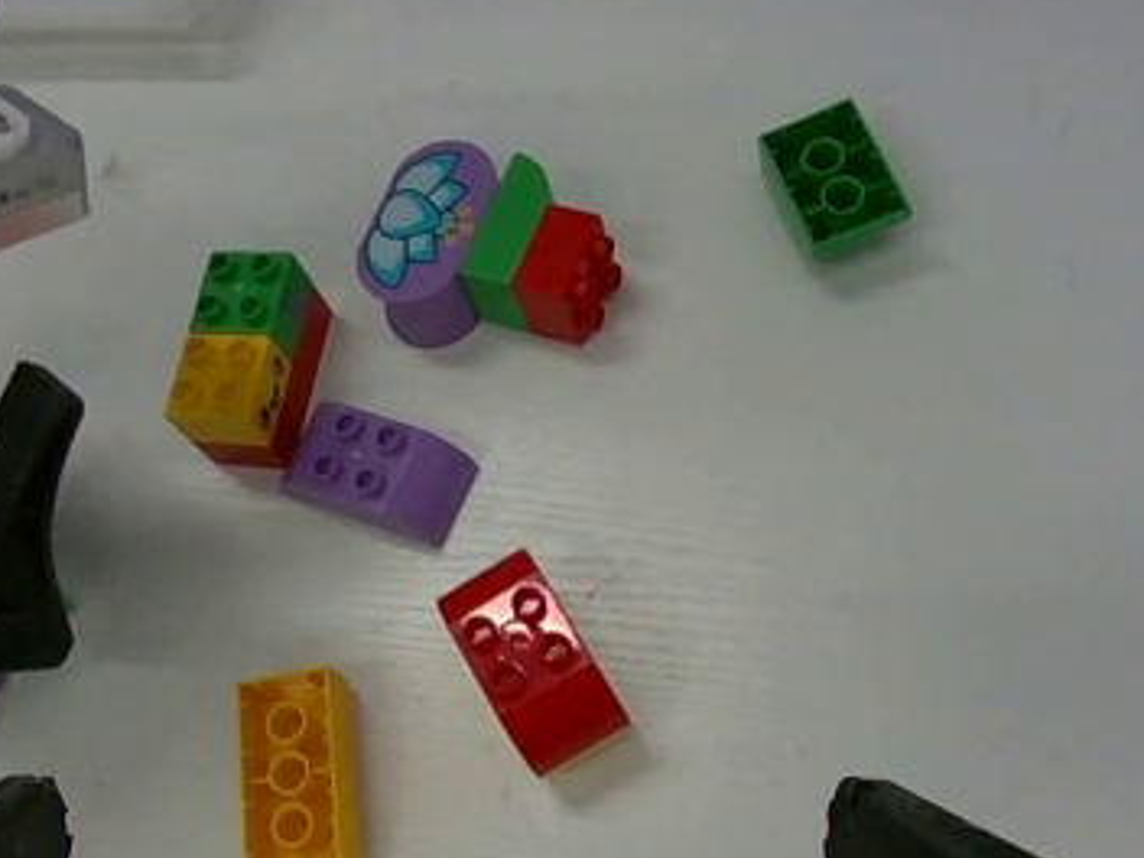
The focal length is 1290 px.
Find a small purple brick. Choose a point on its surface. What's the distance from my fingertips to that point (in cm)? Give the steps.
Where the fingertips would meet: at (437, 805), depth: about 14.9 cm
Small purple brick: at (378, 469), depth: about 41.0 cm
Ahead = object depth - fingertip depth = 41.0 - 14.9 = 26.1 cm
Right of the fingertips: about -1.9 cm
Down from the fingertips: about -7.1 cm
Total distance = sqrt(ahead^2 + right^2 + down^2) = sqrt(26.1^2 + (-1.9)^2 + (-7.1)^2) = 27.1 cm
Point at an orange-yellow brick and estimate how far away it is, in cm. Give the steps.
Position in the image: (300, 768)
Edge pixels: (240, 777), (357, 772)
Apparent span = sqrt((357 - 240)^2 + (777 - 772)^2) = 117 px
Real span: about 3.6 cm
Distance = focal length * real span / apparent span = 1290 * 3.6 / 117 = 39.7 cm
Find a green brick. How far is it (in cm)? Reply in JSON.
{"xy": [833, 190], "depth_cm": 40.0}
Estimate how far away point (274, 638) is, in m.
0.427
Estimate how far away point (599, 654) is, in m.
0.393
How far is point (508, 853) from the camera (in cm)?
38.3
